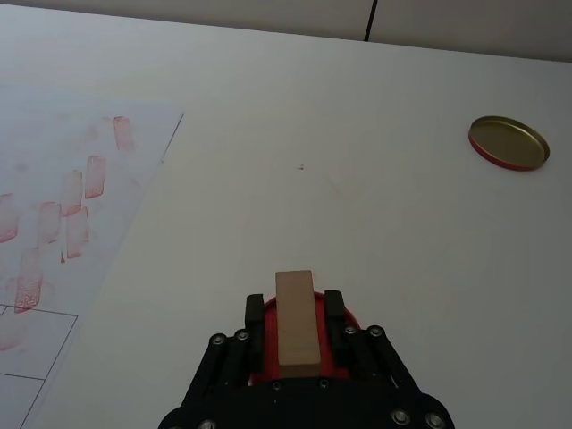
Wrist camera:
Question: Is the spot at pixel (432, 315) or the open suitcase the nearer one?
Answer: I don't see any open suitcase in this image.

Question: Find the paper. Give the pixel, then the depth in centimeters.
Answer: (54, 179), 25.6 cm

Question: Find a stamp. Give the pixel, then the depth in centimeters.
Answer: (295, 335), 15.0 cm

